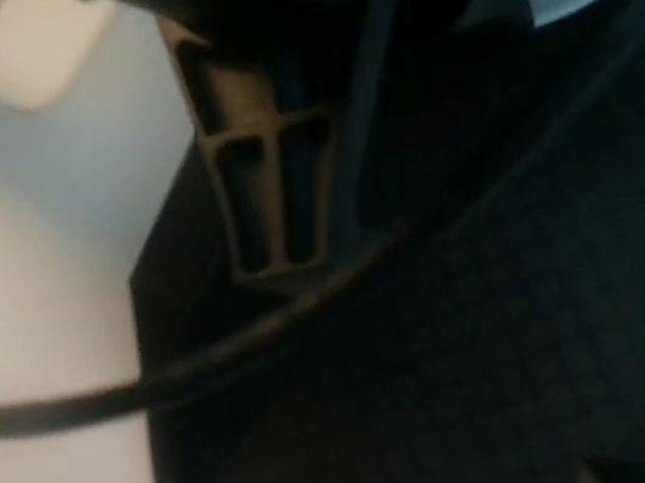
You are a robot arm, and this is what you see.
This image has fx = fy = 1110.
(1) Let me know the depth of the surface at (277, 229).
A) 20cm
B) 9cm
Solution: A
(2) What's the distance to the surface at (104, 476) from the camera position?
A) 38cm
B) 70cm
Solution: A
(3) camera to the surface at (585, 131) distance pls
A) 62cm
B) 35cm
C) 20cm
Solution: B
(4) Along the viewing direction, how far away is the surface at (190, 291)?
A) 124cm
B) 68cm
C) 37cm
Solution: C
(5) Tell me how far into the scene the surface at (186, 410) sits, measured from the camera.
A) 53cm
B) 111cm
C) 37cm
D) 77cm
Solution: C
